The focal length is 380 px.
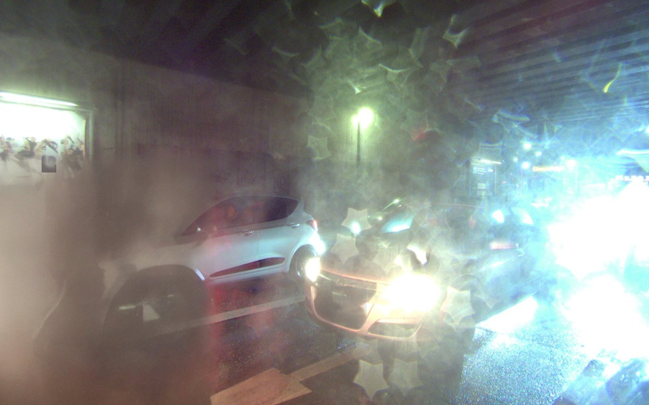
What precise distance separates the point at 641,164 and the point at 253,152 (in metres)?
73.9

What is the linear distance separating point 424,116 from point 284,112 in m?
10.1

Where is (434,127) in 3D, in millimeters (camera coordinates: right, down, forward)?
(6052, -3993, 21201)

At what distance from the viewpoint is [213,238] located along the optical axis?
527 cm

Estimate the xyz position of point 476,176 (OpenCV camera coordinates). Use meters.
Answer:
(9.50, -1.59, 24.27)

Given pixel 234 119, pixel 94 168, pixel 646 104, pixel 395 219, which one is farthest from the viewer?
pixel 646 104

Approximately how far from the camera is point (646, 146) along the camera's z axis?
6321cm

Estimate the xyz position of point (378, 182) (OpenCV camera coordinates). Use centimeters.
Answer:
(247, -88, 1772)

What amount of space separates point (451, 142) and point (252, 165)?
44.8 feet

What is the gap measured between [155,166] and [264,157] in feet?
12.3

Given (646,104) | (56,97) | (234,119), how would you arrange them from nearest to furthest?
(56,97)
(234,119)
(646,104)

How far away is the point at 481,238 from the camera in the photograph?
4021 millimetres

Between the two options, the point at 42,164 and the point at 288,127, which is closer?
the point at 42,164

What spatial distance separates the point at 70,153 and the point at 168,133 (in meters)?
2.57

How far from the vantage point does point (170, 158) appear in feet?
36.0

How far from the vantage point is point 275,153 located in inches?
534

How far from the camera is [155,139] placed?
10.7 meters

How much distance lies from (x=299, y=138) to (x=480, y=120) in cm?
1247

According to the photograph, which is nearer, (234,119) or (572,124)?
(234,119)

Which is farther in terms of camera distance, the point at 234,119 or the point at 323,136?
the point at 323,136

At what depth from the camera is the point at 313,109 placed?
14727 mm

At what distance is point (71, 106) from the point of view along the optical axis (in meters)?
9.08

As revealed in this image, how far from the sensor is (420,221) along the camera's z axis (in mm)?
5592
